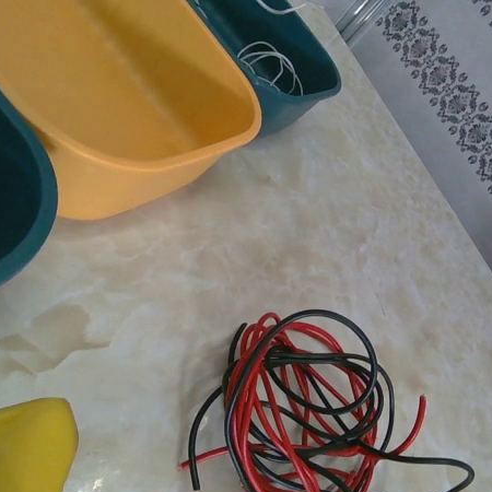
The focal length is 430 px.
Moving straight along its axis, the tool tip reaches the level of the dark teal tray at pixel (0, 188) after 9.6cm.
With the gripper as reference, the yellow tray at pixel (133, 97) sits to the left.
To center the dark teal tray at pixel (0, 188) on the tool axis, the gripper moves 11.5cm to the left and 2.5cm up.
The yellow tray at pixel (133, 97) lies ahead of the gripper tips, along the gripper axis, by 25.2cm.
